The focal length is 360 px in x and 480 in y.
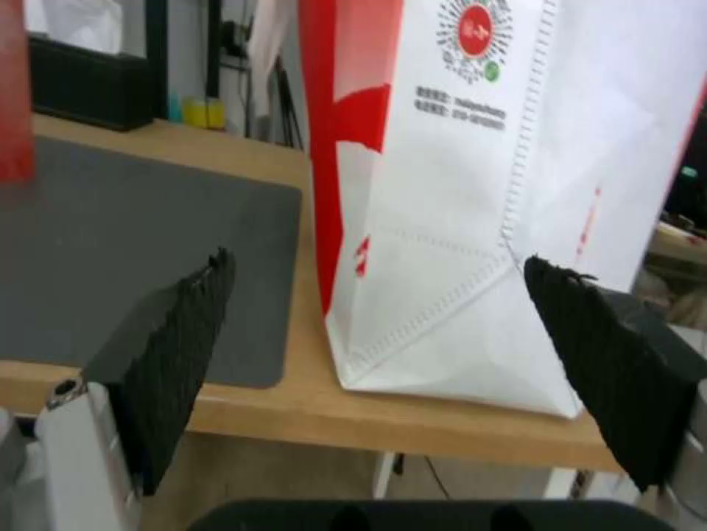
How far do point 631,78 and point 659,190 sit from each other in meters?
0.064

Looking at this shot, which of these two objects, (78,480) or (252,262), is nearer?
(78,480)

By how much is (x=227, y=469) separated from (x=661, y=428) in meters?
1.214

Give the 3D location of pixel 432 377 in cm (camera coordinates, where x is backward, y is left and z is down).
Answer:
(-25.5, -5.6, 6.0)

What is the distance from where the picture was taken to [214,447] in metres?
1.150

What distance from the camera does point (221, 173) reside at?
0.586m

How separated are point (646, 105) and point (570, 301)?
17.5cm

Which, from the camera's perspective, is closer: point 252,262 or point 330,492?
point 252,262

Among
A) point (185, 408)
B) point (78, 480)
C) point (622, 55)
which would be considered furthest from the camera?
point (622, 55)

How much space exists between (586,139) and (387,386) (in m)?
0.176

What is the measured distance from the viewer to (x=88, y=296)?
11.92 inches

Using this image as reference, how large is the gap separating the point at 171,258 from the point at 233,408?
0.603 ft

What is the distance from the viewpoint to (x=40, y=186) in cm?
43.0

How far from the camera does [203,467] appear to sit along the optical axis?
3.593ft

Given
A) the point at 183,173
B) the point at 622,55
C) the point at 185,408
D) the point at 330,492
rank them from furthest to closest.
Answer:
the point at 330,492 → the point at 183,173 → the point at 622,55 → the point at 185,408

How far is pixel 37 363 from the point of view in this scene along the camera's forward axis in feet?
0.775

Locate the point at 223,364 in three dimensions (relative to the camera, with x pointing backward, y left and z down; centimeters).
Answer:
(-26.2, 9.5, 5.5)

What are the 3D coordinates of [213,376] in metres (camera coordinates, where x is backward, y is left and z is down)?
(-0.251, 0.098, 0.059)

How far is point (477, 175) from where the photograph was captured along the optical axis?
0.223 m

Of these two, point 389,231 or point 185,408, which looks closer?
point 185,408

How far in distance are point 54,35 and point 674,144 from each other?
34.72 inches

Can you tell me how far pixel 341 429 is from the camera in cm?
25.0

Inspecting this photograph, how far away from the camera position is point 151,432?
0.269ft
